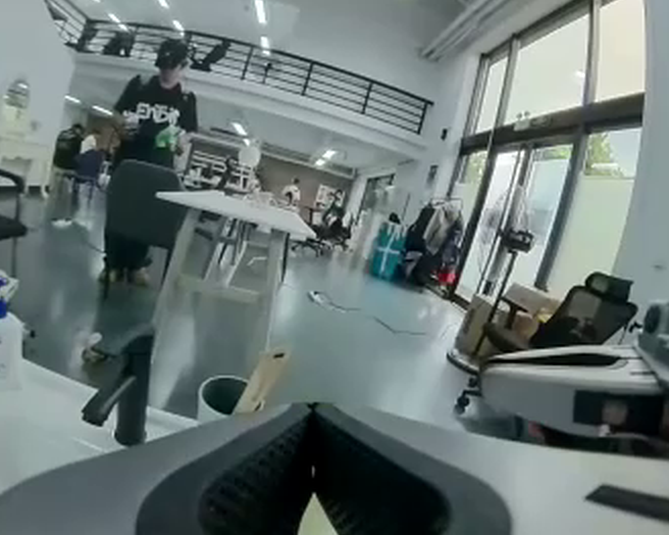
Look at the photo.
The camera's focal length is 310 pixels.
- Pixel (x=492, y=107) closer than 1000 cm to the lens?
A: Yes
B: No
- A: Yes
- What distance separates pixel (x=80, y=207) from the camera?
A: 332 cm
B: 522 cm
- A: 332 cm
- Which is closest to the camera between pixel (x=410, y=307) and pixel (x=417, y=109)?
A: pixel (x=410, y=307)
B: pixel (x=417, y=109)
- A: pixel (x=410, y=307)
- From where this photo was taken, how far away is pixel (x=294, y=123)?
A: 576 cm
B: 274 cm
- A: 576 cm
